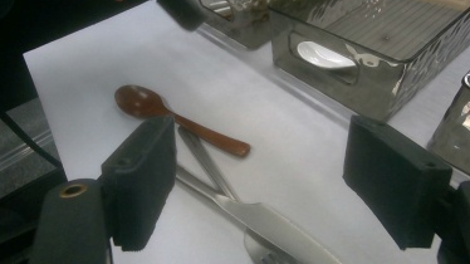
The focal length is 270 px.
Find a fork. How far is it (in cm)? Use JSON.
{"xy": [256, 248], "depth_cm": 19.9}
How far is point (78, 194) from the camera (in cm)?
6.4
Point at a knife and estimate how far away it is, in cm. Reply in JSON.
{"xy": [260, 219], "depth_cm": 20.6}
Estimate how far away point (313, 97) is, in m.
0.297
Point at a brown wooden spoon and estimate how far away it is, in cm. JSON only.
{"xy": [138, 101], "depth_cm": 30.5}
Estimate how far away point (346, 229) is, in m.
0.202
